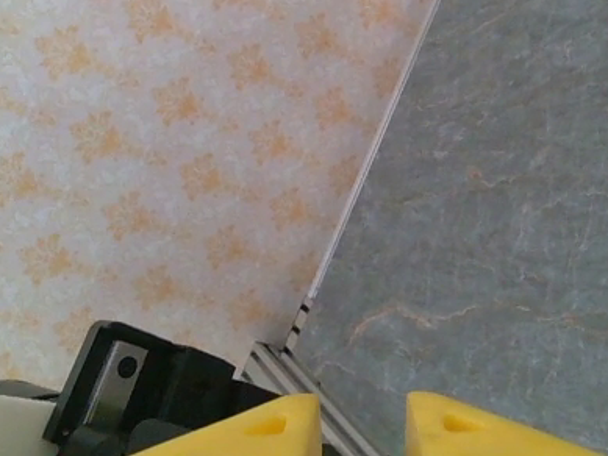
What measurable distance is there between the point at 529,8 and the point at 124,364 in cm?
54.4

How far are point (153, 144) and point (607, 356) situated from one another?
1.687ft

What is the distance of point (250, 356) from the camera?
837mm

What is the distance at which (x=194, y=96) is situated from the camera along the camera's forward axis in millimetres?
708

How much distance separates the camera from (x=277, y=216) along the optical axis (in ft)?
2.616

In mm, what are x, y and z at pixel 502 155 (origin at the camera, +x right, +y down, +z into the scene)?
(185, -68, 552)

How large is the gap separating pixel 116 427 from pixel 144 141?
56.1 centimetres

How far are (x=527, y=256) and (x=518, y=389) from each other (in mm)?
107

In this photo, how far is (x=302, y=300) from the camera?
804 mm

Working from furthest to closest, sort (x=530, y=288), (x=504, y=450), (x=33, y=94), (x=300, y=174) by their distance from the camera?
(x=300, y=174)
(x=33, y=94)
(x=530, y=288)
(x=504, y=450)

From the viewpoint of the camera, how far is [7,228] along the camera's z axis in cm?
66.6

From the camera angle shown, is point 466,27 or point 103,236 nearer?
point 466,27

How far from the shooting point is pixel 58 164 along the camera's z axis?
66.9 centimetres

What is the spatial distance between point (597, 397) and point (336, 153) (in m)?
0.478

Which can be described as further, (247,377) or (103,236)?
(247,377)

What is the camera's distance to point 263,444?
0.249 ft

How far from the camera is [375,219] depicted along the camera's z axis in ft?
2.260

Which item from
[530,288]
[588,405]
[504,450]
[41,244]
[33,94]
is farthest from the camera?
[41,244]

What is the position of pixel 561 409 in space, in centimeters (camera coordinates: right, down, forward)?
(18.7, 13.2, 43.3)

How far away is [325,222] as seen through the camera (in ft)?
2.721

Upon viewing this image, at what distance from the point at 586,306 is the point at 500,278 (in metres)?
0.088

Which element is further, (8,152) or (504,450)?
(8,152)

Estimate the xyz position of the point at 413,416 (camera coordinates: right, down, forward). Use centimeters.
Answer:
(1.5, 2.5, 8.3)
